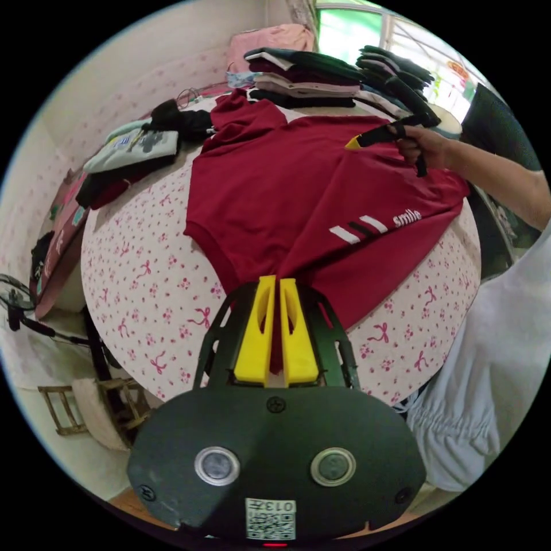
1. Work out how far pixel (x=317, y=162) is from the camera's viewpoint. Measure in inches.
I'd estimate 11 inches.
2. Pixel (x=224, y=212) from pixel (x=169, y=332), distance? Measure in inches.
approx 8 inches
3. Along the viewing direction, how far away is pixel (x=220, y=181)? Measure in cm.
It's about 25 centimetres away.
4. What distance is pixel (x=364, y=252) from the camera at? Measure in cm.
Close to 22 centimetres.
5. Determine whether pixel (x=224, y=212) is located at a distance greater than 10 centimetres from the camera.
yes
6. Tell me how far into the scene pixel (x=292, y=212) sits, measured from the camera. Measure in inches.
Somewhere near 9 inches.
